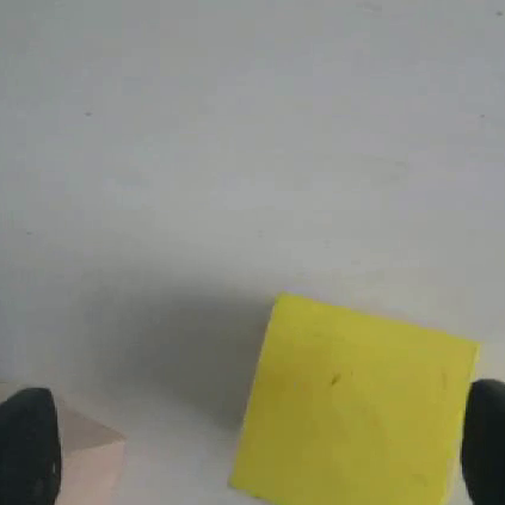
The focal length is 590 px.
Q: How far is the large wood cube at (x=84, y=478) from where the fingertips are in meters? Answer in JSON.
A: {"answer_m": 0.143}
Q: How far is the yellow cube at (x=350, y=425) from where the fingertips are in meters? Answer in JSON.
A: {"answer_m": 0.050}
